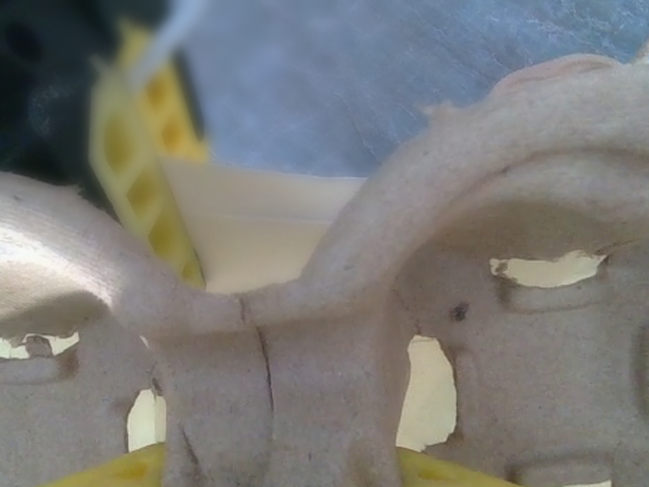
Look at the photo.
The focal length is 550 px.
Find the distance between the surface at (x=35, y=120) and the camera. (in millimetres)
77 mm
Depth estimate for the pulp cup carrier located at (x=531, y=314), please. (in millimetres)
89 mm
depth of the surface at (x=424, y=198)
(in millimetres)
65 mm
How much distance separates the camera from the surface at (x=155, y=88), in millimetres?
115 mm
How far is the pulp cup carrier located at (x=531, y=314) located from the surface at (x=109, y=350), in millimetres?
70 mm
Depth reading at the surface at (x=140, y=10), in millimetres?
104 mm
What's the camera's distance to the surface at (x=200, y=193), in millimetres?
120 mm
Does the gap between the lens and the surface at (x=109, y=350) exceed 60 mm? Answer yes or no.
Yes
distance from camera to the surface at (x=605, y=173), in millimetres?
71 mm
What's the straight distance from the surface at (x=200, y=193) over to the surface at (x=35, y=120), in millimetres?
46 mm
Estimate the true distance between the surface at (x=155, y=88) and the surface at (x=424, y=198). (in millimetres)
75 mm
